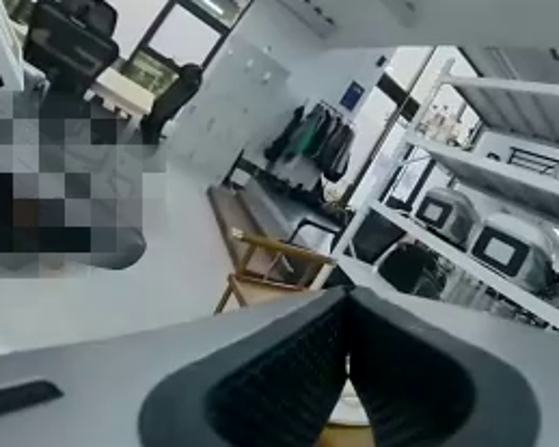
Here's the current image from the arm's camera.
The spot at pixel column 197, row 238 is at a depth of 268 cm.
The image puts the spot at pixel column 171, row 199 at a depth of 306 cm.
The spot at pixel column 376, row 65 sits 464 cm from the camera.
